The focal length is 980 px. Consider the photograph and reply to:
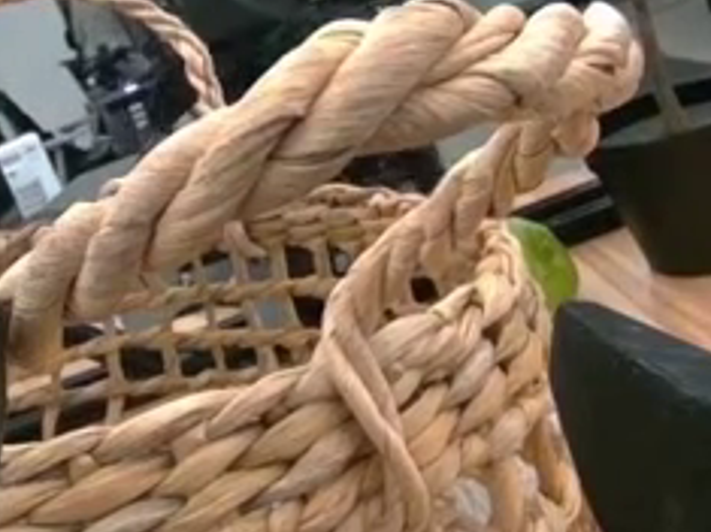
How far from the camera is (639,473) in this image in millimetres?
97

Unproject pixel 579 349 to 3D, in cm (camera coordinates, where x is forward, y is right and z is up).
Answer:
(10.7, 2.2, -0.8)

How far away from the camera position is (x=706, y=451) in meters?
0.087

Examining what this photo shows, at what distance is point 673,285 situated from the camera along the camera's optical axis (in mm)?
651

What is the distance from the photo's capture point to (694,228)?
0.640 metres

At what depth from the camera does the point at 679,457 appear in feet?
0.297

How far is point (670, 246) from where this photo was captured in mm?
654

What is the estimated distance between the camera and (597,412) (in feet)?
0.338

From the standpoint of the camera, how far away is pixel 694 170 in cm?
62.1

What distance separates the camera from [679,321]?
60.6cm
